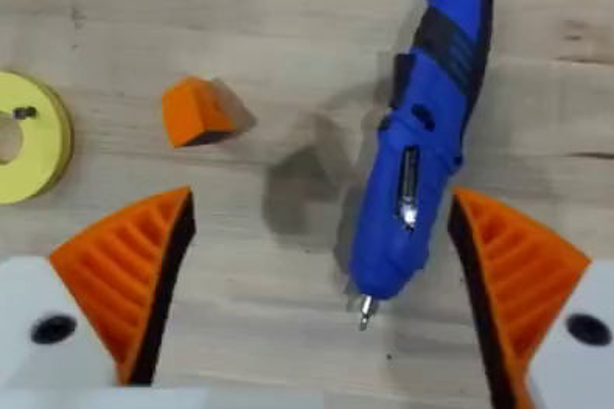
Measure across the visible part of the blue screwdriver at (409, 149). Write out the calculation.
Actual size ≈ 5.5 cm
Opposite edges: (378, 142), (462, 162)
Size in pixels = √((462 − 378)² + (162 − 142)²) = 86 px
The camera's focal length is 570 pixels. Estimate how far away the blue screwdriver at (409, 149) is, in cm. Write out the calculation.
Depth = focal length × actual size / size in pixels = 570 × 5.5 / 86 = 36.5 cm
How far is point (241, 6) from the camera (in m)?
0.38
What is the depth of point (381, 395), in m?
0.40
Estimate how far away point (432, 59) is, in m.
0.34
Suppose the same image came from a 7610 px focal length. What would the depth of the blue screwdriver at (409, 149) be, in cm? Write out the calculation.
Depth = focal length × actual size / size in pixels = 7610 × 5.5 / 86 = 486.7 cm
